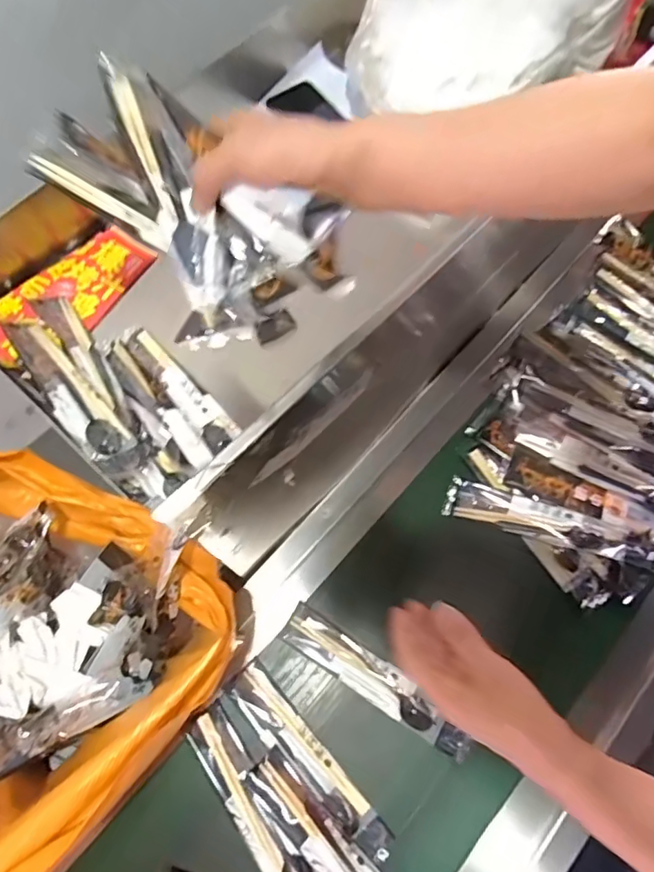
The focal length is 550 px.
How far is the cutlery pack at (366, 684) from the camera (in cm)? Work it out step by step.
Edge pixels: (291, 618), (470, 749)
Real size ~ 25.1 cm
Size in the image = sqrt((470 - 291)**2 + (749 - 618)**2) = 222 px
Depth = focal length * real size / size in the image = 550 * 25.1 / 222 = 62.2 cm
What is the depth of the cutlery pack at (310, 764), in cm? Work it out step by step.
Edge pixels: (239, 676), (382, 868)
Real size ~ 26.0 cm
Size in the image = sqrt((382 - 239)**2 + (868 - 676)**2) = 239 px
Depth = focal length * real size / size in the image = 550 * 26.0 / 239 = 59.8 cm
